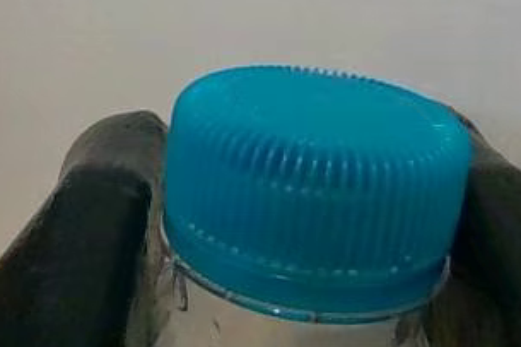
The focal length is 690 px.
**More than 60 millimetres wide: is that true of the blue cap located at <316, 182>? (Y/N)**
N.

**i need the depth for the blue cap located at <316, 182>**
2.4 inches.

